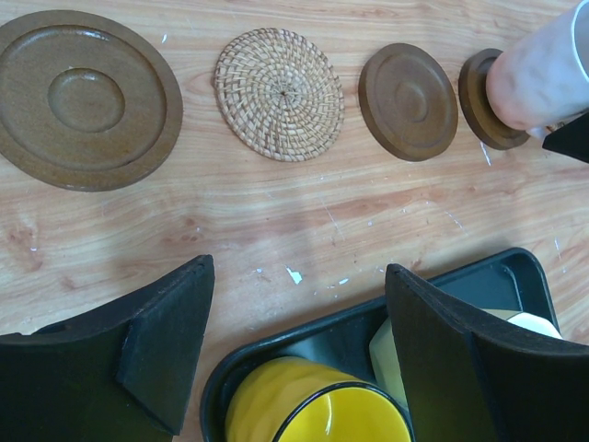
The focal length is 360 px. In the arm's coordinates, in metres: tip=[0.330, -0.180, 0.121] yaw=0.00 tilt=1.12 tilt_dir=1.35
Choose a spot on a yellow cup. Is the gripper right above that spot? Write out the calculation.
Yellow cup: at (293, 400)
Where the gripper would land: (234, 279)
Offset right in the image ≈ 0.015 m
Offset up in the image ≈ -0.061 m
Image right, in the arm's axes = (cos(yaw), sin(yaw)) = (cos(0.00), sin(0.00)) = (1.000, 0.000)
Image up, in the arm's axes = (-sin(yaw), cos(yaw)) = (0.000, 1.000)
Move = offset right × image right + offset up × image up = 0.015 × (1.000, 0.000) + (-0.061) × (0.000, 1.000) = (0.015, -0.061) m
New position = tip + move = (0.330, -0.180) + (0.015, -0.061) = (0.345, -0.241) m
Distance to move = √(0.015² + (-0.061)²) = 0.063 m
Lined up (within 0.02 m)? 0.063 ≥ 0.02, so no
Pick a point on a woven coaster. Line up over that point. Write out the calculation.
Woven coaster: at (277, 83)
Where the gripper would land: (234, 279)
Offset right in the image ≈ 0.021 m
Offset up in the image ≈ 0.148 m
Image right, in the arm's axes = (cos(yaw), sin(yaw)) = (cos(0.00), sin(0.00)) = (1.000, 0.000)
Image up, in the arm's axes = (-sin(yaw), cos(yaw)) = (0.000, 1.000)
Move = offset right × image right + offset up × image up = 0.021 × (1.000, 0.000) + 0.148 × (0.000, 1.000) = (0.021, 0.148) m
New position = tip + move = (0.330, -0.180) + (0.021, 0.148) = (0.351, -0.032) m
Distance to move = √(0.021² + 0.148²) = 0.149 m
Lined up already (within 0.02 m)? 0.149 ≥ 0.02, so no
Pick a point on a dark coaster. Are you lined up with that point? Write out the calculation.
Dark coaster: at (408, 100)
Where the gripper would land: (234, 279)
Offset right in the image ≈ 0.146 m
Offset up in the image ≈ 0.166 m
Image right, in the arm's axes = (cos(yaw), sin(yaw)) = (cos(0.00), sin(0.00)) = (1.000, 0.000)
Image up, in the arm's axes = (-sin(yaw), cos(yaw)) = (0.000, 1.000)
Move = offset right × image right + offset up × image up = 0.146 × (1.000, 0.000) + 0.166 × (0.000, 1.000) = (0.146, 0.166) m
New position = tip + move = (0.330, -0.180) + (0.146, 0.166) = (0.476, -0.014) m
Distance to move = √(0.146² + 0.166²) = 0.221 m
Lined up (within 0.02 m)? 0.221 ≥ 0.02, so no
